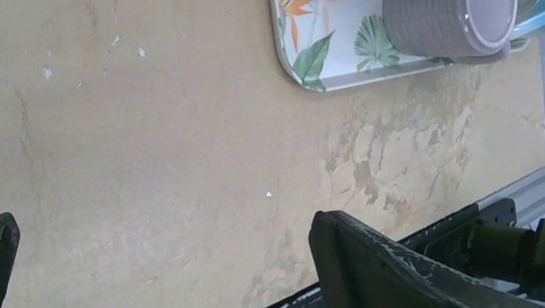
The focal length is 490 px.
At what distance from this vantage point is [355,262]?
13.2cm

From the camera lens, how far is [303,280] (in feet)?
1.518

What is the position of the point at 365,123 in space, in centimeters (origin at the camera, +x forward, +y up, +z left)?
(51.1, 3.1, -9.1)

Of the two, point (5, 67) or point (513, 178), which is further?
point (513, 178)

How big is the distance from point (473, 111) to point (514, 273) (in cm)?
19.5

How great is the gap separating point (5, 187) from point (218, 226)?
169 millimetres

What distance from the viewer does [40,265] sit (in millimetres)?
306

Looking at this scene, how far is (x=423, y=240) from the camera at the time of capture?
57.8 centimetres

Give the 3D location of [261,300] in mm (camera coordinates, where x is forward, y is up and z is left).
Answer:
(431, -127, 11)

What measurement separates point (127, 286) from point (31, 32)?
0.189m

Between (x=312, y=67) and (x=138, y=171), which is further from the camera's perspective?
(x=312, y=67)

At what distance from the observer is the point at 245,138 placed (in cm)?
41.2

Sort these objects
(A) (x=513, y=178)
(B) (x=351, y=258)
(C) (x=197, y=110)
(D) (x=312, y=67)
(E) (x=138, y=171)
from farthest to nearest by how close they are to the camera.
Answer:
(A) (x=513, y=178) → (D) (x=312, y=67) → (C) (x=197, y=110) → (E) (x=138, y=171) → (B) (x=351, y=258)

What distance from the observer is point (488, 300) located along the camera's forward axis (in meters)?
0.090

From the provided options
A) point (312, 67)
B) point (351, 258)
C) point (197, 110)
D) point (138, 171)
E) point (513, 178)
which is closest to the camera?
point (351, 258)

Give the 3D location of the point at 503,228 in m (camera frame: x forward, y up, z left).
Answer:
(0.601, -0.084, -0.258)

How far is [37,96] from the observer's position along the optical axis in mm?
299

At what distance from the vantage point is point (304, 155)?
45.8cm

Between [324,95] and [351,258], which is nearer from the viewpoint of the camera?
[351,258]

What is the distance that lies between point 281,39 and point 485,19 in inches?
7.52

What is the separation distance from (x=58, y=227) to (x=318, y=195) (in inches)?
9.61

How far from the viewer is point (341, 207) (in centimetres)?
49.3

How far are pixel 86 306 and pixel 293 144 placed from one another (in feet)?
0.727
